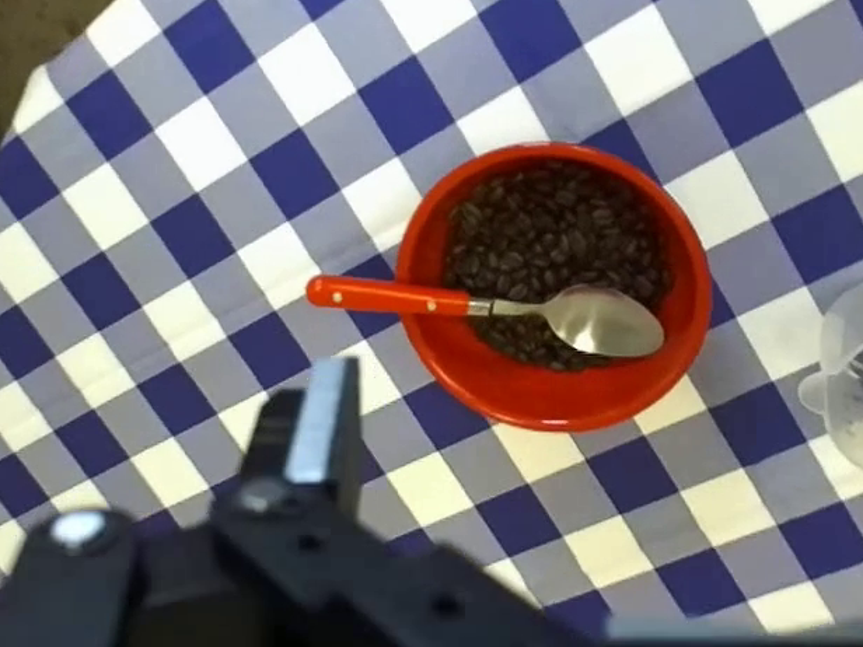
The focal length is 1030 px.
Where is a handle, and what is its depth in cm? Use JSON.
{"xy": [334, 293], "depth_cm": 54.9}
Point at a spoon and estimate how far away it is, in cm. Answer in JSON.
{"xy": [601, 321], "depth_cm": 56.7}
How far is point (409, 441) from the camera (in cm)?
66.1
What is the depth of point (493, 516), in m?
0.669
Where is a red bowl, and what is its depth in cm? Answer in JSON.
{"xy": [533, 398], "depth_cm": 60.4}
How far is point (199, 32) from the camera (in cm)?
58.5
